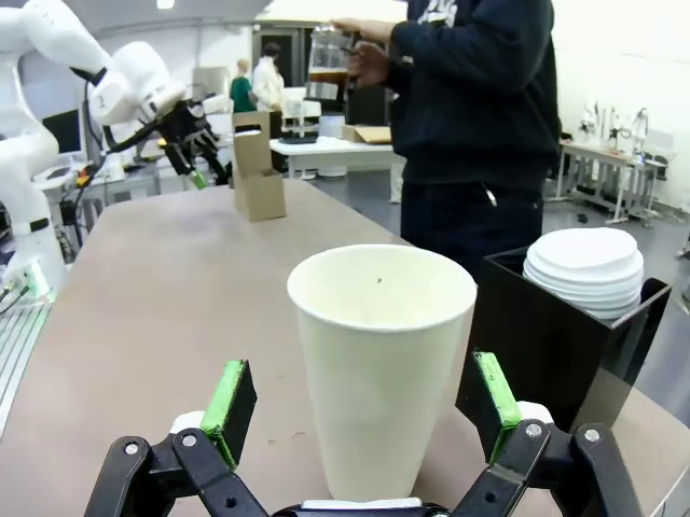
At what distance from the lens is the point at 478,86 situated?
0.536 m

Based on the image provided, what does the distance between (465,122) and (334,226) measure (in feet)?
1.040

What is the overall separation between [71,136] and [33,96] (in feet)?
11.505

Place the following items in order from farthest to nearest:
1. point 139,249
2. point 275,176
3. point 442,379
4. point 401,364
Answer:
1. point 275,176
2. point 139,249
3. point 442,379
4. point 401,364

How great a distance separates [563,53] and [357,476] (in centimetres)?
756.0

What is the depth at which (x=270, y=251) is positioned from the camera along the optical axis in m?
0.650

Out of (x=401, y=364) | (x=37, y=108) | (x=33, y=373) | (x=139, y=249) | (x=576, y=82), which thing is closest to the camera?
(x=401, y=364)

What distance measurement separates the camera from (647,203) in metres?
4.214

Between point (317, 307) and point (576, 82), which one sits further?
point (576, 82)

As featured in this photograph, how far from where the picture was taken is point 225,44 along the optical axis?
18.513 ft

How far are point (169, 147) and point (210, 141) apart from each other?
114 millimetres

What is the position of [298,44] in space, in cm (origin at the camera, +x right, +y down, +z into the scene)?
(-83.0, -393.5, 613.9)

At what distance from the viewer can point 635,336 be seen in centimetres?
20.5

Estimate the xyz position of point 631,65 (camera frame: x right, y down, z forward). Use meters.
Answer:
(4.455, -3.159, 4.340)

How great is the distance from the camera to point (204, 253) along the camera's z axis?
647mm

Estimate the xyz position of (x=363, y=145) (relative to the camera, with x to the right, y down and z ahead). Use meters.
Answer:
(0.099, -0.644, 2.011)

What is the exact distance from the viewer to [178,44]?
529.1cm

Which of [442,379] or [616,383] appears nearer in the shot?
[442,379]

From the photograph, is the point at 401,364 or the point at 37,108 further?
the point at 37,108

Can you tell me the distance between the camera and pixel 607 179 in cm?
440.7

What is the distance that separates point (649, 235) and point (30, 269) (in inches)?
200.65

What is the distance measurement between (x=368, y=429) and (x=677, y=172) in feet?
20.378

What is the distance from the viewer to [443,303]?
203 millimetres
